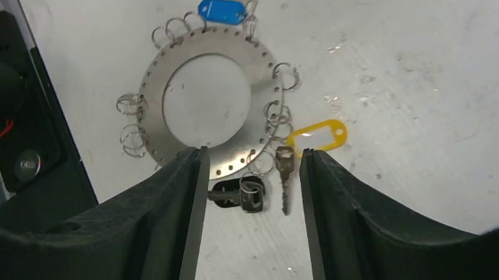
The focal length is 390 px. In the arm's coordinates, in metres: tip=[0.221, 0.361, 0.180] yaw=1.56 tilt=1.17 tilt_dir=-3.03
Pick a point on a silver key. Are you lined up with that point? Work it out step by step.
Silver key: pixel (284, 175)
Spot straight below the gripper: (316, 186)
Error right in the image ≈ -0.026 m
Error up in the image ≈ 0.010 m
Image right, in the arm's axes = (cos(yaw), sin(yaw)) = (cos(1.56), sin(1.56)) = (0.011, 1.000)
Image up, in the arm's axes = (-sin(yaw), cos(yaw)) = (-1.000, 0.011)
Move = error right * image right + error up * image up = -0.026 * (0.011, 1.000) + 0.010 * (-1.000, 0.011) = (-0.010, -0.026) m
Target = tip + move = (0.221, 0.361) + (-0.010, -0.026) = (0.211, 0.335) m
Length of the move = sqrt((-0.010)^2 + (-0.026)^2) = 0.028 m
Lined up (within 0.02 m)? 0.028 >= 0.02, so no
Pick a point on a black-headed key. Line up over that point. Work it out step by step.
Black-headed key: pixel (238, 192)
Spot straight below the gripper: (316, 186)
Error right in the image ≈ -0.062 m
Error up in the image ≈ -0.004 m
Image right, in the arm's axes = (cos(yaw), sin(yaw)) = (cos(1.56), sin(1.56)) = (0.011, 1.000)
Image up, in the arm's axes = (-sin(yaw), cos(yaw)) = (-1.000, 0.011)
Move = error right * image right + error up * image up = -0.062 * (0.011, 1.000) + (-0.004) * (-1.000, 0.011) = (0.003, -0.062) m
Target = tip + move = (0.221, 0.361) + (0.003, -0.062) = (0.224, 0.299) m
Length of the move = sqrt(0.003^2 + (-0.062)^2) = 0.062 m
Lined up before the move (within 0.02 m)? 0.062 >= 0.02, so no
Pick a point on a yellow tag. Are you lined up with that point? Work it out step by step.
Yellow tag: pixel (317, 136)
Spot straight below the gripper: (316, 186)
Error right in the image ≈ 0.003 m
Error up in the image ≈ 0.040 m
Image right, in the arm's axes = (cos(yaw), sin(yaw)) = (cos(1.56), sin(1.56)) = (0.011, 1.000)
Image up, in the arm's axes = (-sin(yaw), cos(yaw)) = (-1.000, 0.011)
Move = error right * image right + error up * image up = 0.003 * (0.011, 1.000) + 0.040 * (-1.000, 0.011) = (-0.040, 0.003) m
Target = tip + move = (0.221, 0.361) + (-0.040, 0.003) = (0.181, 0.364) m
Length of the move = sqrt((-0.040)^2 + 0.003^2) = 0.040 m
Lined up (within 0.02 m)? 0.040 >= 0.02, so no
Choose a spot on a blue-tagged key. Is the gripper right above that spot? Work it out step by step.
Blue-tagged key: pixel (221, 9)
Spot straight below the gripper: (316, 186)
Error right in the image ≈ -0.081 m
Error up in the image ≈ 0.163 m
Image right, in the arm's axes = (cos(yaw), sin(yaw)) = (cos(1.56), sin(1.56)) = (0.011, 1.000)
Image up, in the arm's axes = (-sin(yaw), cos(yaw)) = (-1.000, 0.011)
Move = error right * image right + error up * image up = -0.081 * (0.011, 1.000) + 0.163 * (-1.000, 0.011) = (-0.164, -0.079) m
Target = tip + move = (0.221, 0.361) + (-0.164, -0.079) = (0.057, 0.282) m
Length of the move = sqrt((-0.164)^2 + (-0.079)^2) = 0.182 m
Lined up (within 0.02 m)? 0.182 >= 0.02, so no
